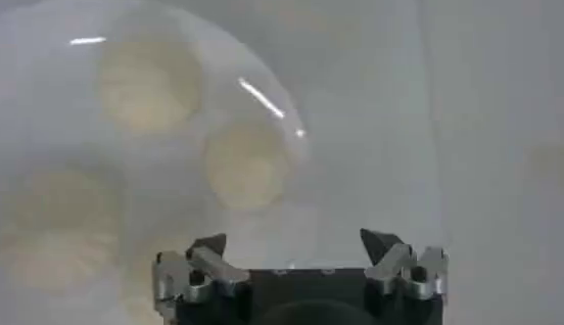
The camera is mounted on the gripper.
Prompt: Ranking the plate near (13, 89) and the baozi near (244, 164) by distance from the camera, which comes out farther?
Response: The baozi

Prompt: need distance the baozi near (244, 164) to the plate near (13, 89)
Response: About 18.6cm

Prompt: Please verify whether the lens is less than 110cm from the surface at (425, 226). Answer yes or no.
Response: Yes

